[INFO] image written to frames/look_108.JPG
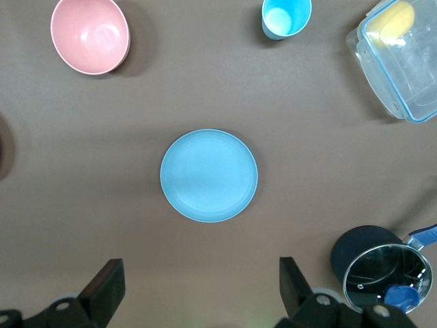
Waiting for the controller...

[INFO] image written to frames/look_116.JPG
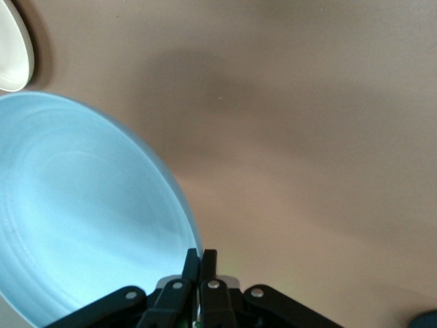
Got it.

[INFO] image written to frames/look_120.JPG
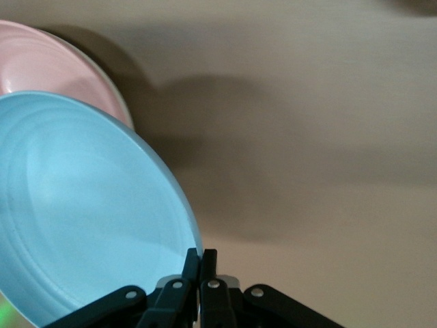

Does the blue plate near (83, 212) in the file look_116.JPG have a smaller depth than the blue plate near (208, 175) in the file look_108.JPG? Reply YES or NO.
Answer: YES.
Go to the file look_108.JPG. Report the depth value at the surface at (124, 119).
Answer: 54.7 centimeters.
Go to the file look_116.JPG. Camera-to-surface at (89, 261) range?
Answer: 20.7 centimeters.
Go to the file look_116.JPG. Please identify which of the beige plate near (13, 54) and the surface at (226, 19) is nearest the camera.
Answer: The surface at (226, 19).
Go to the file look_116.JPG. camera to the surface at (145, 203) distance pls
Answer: 17.2 centimeters.
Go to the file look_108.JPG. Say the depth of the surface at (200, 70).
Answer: 51.7 centimeters.
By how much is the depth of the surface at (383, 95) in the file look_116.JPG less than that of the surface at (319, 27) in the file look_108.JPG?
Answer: 20.6 centimeters.
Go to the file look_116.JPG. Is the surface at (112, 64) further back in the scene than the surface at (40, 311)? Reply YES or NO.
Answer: YES.
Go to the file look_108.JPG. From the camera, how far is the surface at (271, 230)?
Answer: 59.5 centimeters.
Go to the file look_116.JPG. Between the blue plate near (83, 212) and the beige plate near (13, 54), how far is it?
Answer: 43.3 centimeters.
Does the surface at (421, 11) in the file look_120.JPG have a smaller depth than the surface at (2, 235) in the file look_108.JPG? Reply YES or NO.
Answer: YES.
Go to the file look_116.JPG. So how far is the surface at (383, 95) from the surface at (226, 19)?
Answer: 19.4 centimeters.
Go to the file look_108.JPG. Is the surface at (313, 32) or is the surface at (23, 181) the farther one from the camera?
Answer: The surface at (23, 181).
